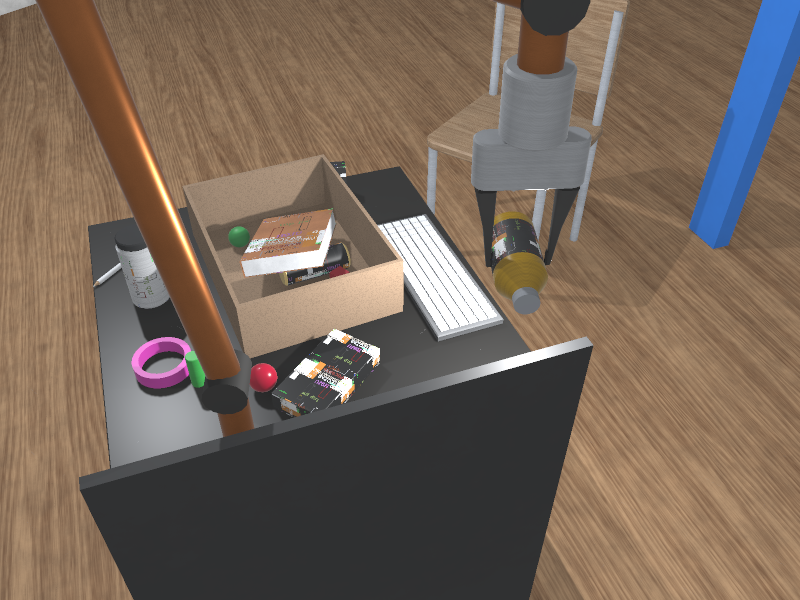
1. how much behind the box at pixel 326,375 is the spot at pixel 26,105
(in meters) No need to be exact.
Around 2.2 m
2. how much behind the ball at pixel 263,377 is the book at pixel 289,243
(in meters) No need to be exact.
Around 0.2 m
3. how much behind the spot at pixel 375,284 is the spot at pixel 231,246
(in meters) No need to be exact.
Around 0.2 m
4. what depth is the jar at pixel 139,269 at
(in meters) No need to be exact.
Around 1.3 m
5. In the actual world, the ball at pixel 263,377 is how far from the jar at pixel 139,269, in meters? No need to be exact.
Around 0.3 m
